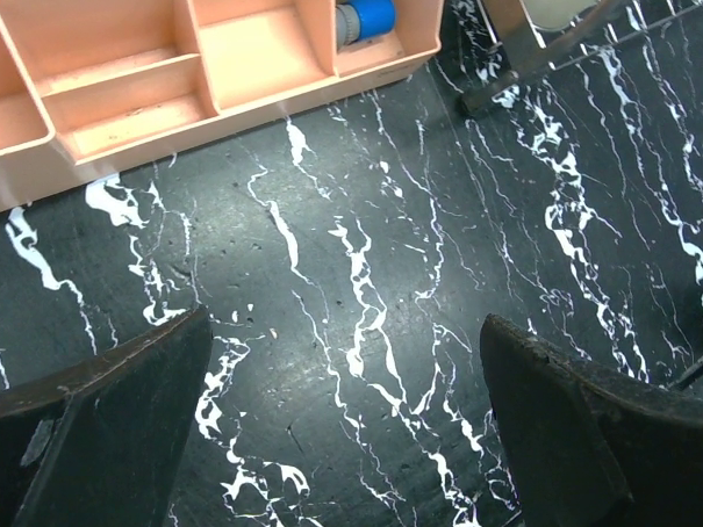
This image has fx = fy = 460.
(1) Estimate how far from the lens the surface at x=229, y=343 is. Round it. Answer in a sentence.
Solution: The range from the camera to the surface at x=229, y=343 is 0.30 m.
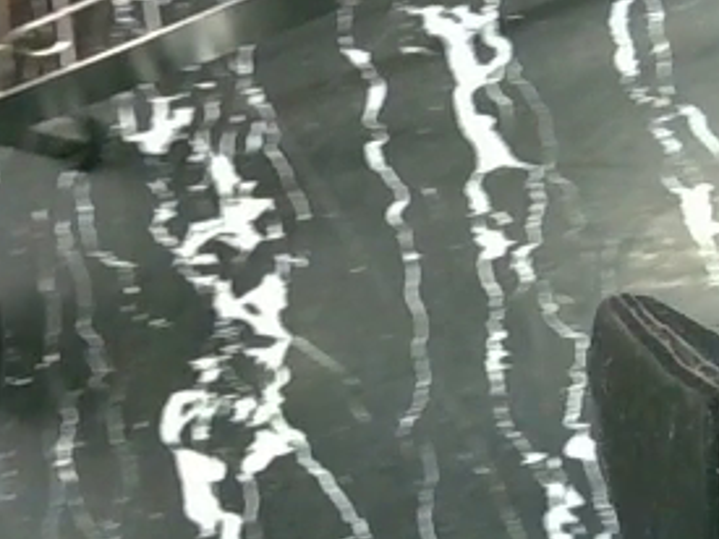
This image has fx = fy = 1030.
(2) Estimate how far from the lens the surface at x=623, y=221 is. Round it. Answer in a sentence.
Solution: The range from the camera to the surface at x=623, y=221 is 0.32 m.
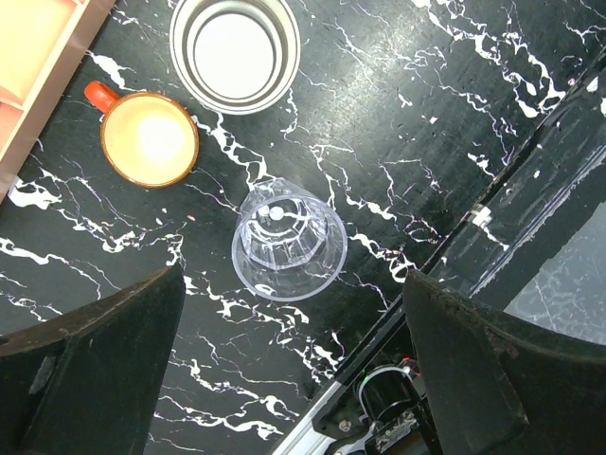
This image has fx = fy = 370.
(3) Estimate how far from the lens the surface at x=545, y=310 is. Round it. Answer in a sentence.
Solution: The range from the camera to the surface at x=545, y=310 is 0.45 m.
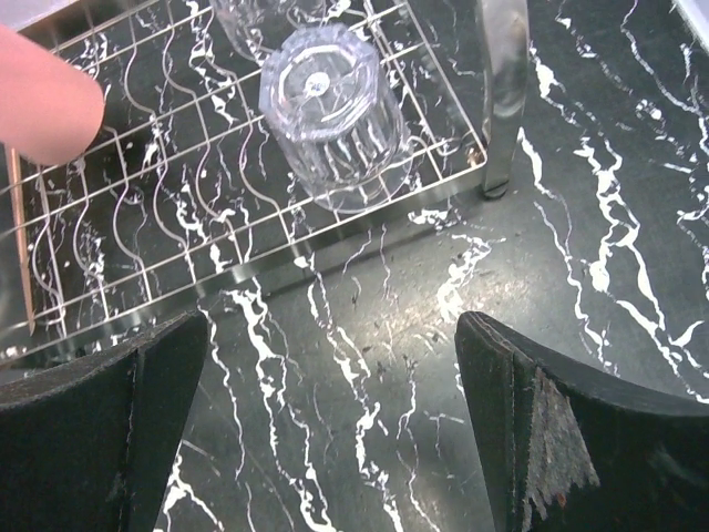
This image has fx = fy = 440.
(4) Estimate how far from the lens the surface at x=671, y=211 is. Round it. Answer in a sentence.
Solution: The range from the camera to the surface at x=671, y=211 is 0.30 m.
